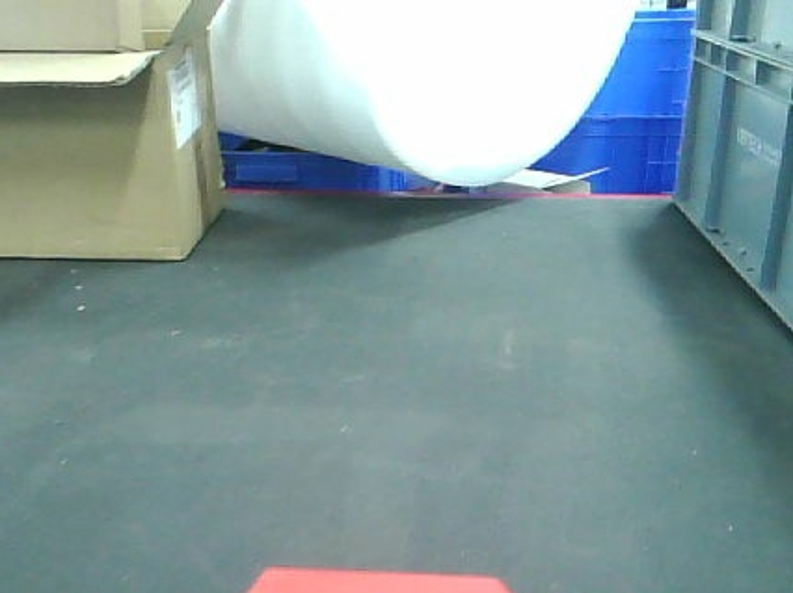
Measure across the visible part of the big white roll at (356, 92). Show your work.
Real size: about 53.2 cm
Endpoints: (216, 92), (594, 92)
Apparent size = 594 - 216 = 378 px
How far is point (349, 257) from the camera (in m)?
1.121
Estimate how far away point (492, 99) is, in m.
1.199
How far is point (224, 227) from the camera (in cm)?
125.5
